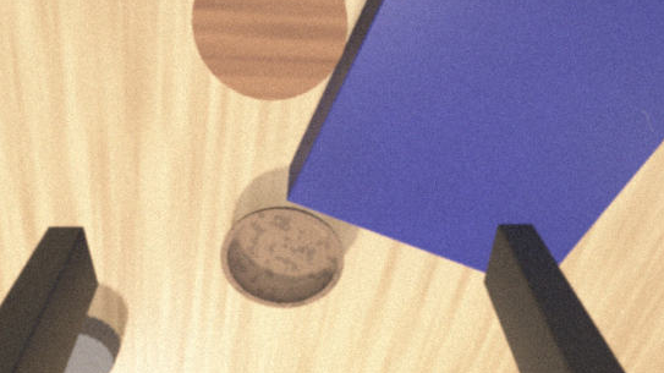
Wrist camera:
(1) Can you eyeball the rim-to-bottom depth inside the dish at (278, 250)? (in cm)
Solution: 0.6
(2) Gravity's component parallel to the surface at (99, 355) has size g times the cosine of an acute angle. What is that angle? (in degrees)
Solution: 90
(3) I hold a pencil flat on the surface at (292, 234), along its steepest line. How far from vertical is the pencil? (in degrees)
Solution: 90
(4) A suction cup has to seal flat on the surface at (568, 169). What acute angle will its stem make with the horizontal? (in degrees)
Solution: 90
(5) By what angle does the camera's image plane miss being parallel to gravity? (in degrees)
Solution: 60
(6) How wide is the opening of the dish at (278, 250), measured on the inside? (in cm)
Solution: 4.5
